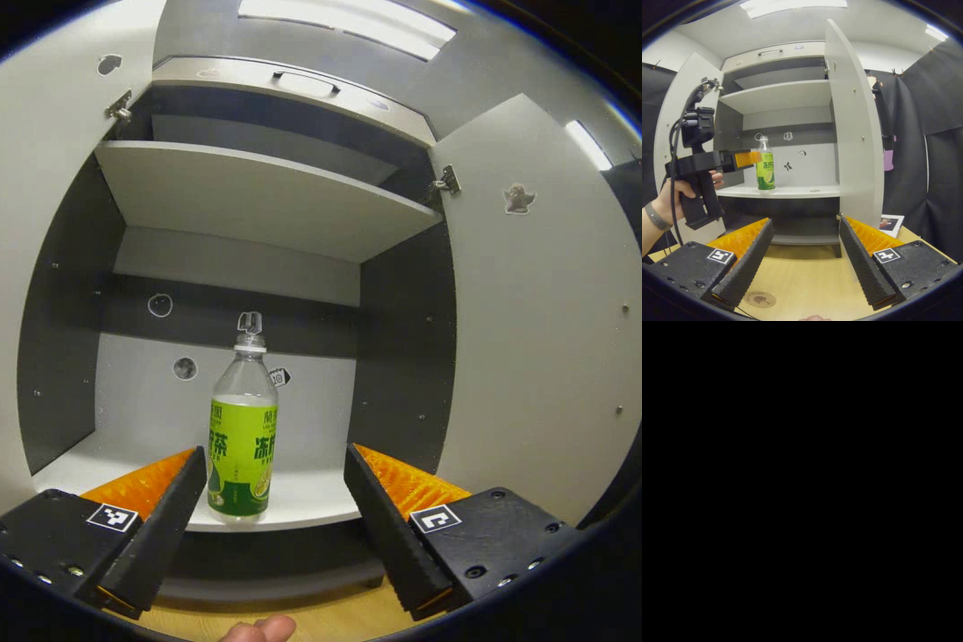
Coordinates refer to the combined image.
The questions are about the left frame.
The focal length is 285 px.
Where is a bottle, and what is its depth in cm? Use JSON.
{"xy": [242, 441], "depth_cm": 21.4}
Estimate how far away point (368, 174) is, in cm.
46.2
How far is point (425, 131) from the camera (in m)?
0.341
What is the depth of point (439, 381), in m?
0.322
